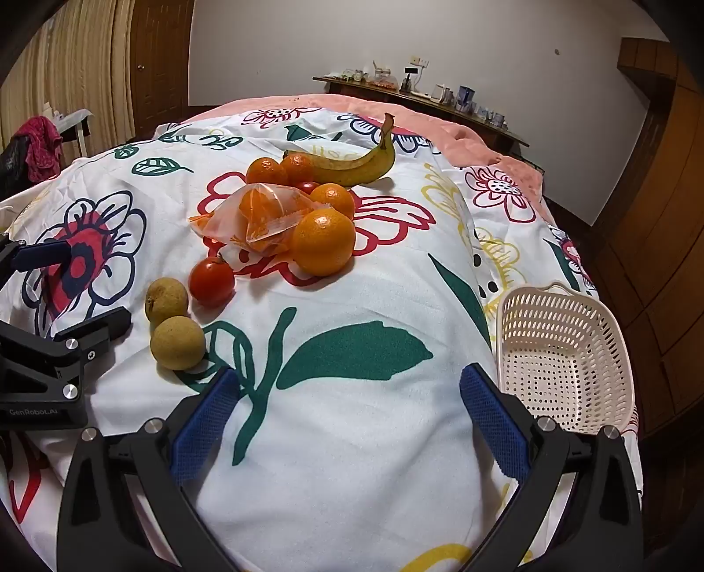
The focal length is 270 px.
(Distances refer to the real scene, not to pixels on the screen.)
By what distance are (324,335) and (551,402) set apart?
27.6 centimetres

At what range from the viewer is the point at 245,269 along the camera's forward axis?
0.561ft

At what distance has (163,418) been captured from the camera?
0.085 metres

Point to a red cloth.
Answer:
(42,145)

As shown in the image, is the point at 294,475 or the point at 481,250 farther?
the point at 481,250

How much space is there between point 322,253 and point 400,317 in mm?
57

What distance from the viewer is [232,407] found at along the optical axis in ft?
0.297

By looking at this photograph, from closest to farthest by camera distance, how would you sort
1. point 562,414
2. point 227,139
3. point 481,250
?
1. point 562,414
2. point 227,139
3. point 481,250

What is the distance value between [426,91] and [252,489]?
2982 mm

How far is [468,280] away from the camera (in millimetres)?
178

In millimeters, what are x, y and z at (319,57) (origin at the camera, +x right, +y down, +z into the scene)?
(-321, -2475, 2088)

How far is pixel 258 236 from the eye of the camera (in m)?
0.145

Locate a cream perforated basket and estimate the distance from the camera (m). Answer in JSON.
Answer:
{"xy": [568, 352], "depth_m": 0.249}

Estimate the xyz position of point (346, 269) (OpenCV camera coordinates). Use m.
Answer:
(-0.002, -0.012, 0.161)

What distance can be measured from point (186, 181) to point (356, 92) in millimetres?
2462

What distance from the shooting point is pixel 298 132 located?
0.472m

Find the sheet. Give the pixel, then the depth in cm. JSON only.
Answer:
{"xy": [352, 462], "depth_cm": 7.3}

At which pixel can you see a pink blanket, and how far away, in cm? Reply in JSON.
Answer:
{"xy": [462, 132], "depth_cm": 95.9}

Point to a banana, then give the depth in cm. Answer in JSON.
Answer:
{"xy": [352, 170], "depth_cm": 27.8}

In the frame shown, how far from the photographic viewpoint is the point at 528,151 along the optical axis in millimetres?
2125

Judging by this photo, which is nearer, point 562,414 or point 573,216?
point 562,414

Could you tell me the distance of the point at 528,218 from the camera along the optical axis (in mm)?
412

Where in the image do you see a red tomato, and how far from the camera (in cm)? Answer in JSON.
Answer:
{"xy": [212, 282], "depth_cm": 13.6}
